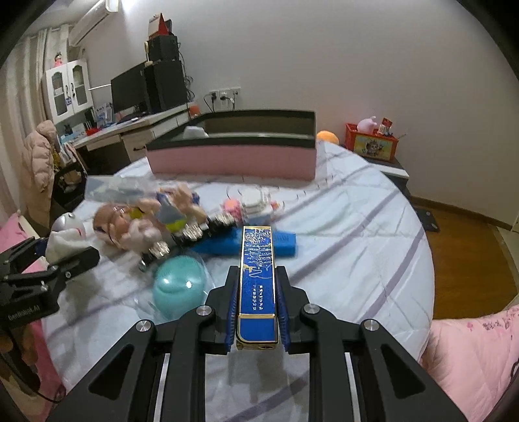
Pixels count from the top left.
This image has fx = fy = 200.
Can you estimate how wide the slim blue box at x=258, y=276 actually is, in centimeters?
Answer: 1.8 cm
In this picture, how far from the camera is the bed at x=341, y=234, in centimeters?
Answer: 17.5 cm
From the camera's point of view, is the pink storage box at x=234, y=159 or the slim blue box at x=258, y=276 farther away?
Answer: the pink storage box
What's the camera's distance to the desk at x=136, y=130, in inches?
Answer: 37.8 in
